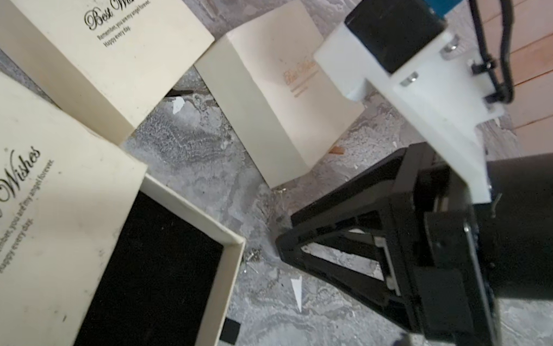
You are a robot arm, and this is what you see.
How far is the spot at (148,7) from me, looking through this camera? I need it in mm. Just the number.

171

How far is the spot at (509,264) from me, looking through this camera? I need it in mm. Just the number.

163

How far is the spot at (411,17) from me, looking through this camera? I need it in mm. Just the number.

154

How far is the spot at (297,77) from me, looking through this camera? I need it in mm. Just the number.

239

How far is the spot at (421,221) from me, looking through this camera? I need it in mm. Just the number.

170

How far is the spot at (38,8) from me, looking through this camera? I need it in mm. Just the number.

131

